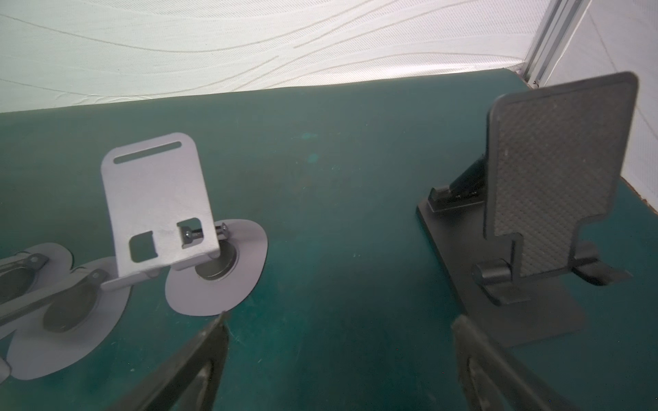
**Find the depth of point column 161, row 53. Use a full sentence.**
From where the picture was taken, point column 161, row 53 is about 37.3 centimetres away.

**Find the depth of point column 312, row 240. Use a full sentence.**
From where the picture was taken, point column 312, row 240 is about 20.7 centimetres away.

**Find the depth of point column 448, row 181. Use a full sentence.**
From where the picture was taken, point column 448, row 181 is about 23.3 centimetres away.

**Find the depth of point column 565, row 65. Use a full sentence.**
From where the picture was taken, point column 565, row 65 is about 32.5 centimetres away.

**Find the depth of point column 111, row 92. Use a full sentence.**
From where the picture was taken, point column 111, row 92 is about 42.3 centimetres away.

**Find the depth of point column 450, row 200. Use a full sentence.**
From where the picture was taken, point column 450, row 200 is about 19.5 centimetres away.

